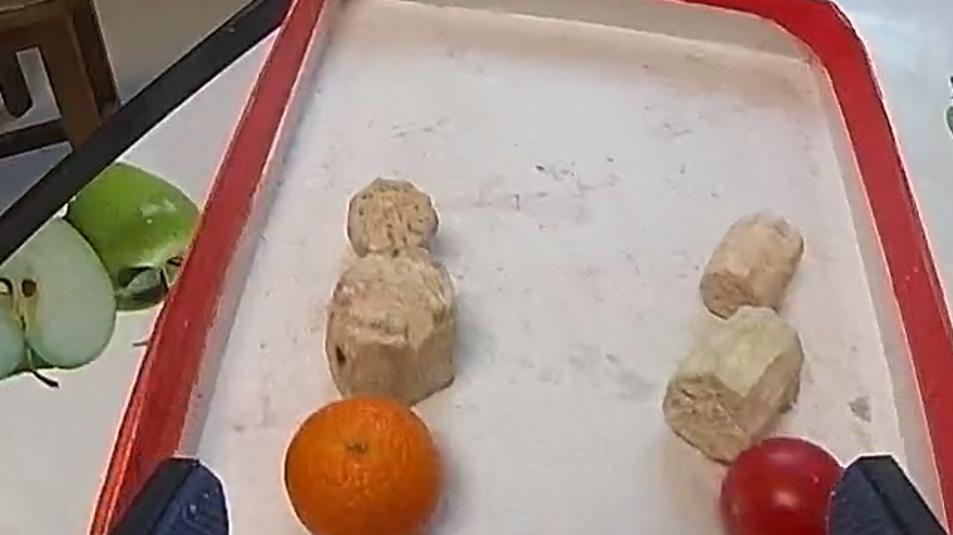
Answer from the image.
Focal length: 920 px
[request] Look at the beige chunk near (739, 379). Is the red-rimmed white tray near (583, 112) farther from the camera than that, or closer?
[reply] Farther.
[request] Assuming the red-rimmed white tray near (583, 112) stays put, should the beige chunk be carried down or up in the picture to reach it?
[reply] Up.
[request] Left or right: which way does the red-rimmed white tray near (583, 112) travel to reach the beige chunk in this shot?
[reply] Right.
